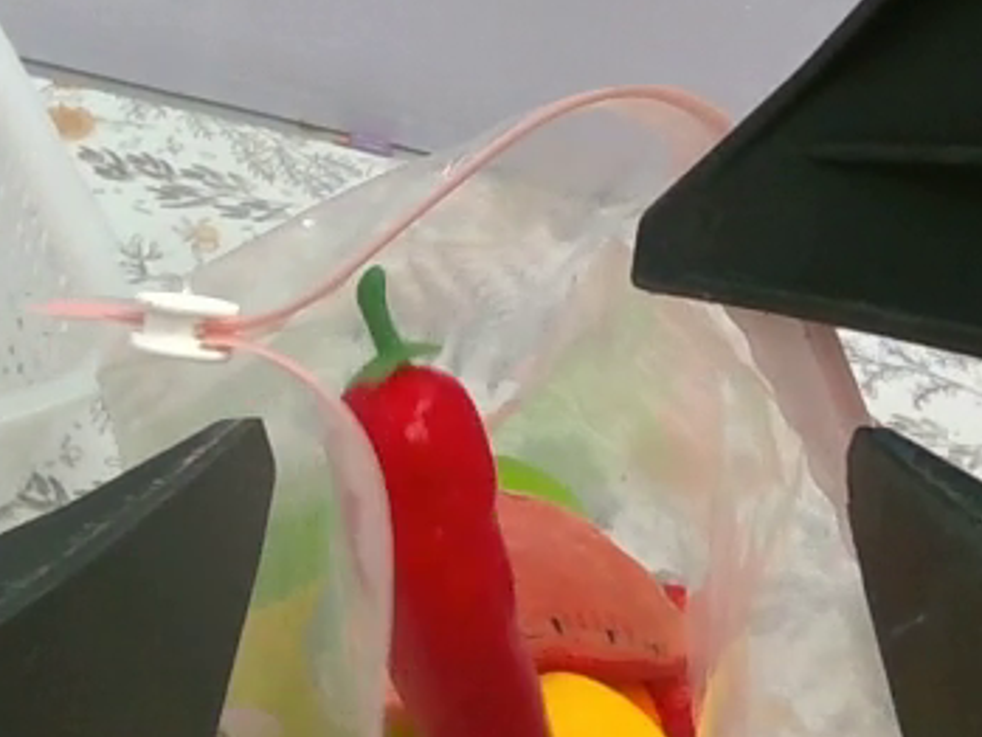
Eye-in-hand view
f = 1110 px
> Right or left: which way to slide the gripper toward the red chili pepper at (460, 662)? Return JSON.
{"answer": "left"}
